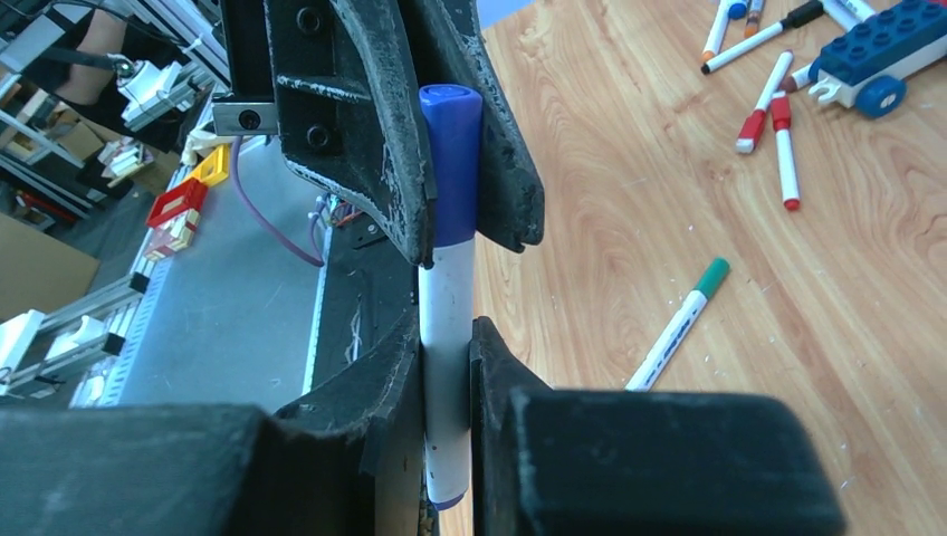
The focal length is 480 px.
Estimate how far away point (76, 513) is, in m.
0.029
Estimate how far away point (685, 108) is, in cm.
43.6
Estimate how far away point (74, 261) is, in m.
3.041
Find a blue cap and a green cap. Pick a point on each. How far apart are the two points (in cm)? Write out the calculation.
Blue cap: at (451, 103), depth: about 8.7 cm
Green cap: at (718, 268), depth: about 33.7 cm
Gap in the image plane: about 18.2 cm
Depth gap = 33.7 - 8.7 = 25.0 cm
Distance = sqrt(gap in the image plane^2 + depth gap^2) = sqrt(18.2^2 + 25.0^2) = 30.9 cm
